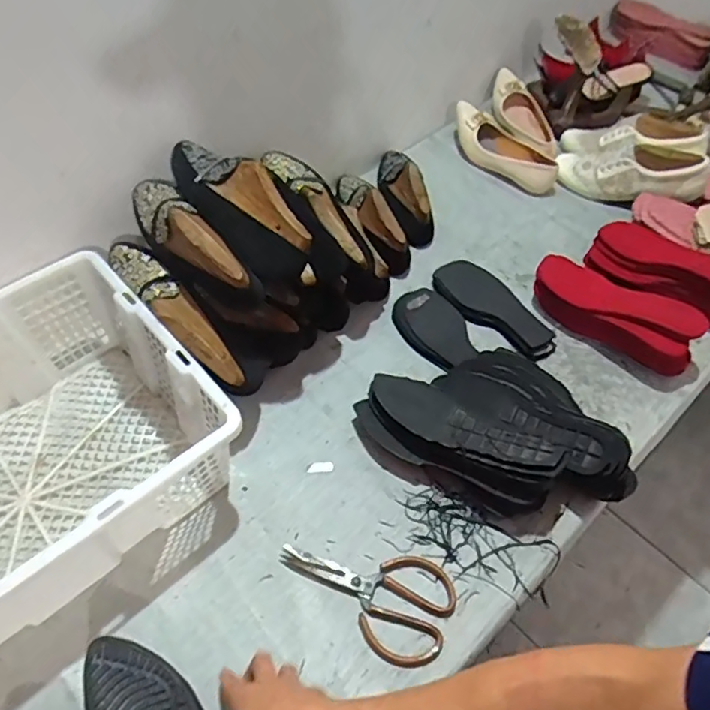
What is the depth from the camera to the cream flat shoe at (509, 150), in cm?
108.7
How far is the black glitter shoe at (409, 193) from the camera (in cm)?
101.5
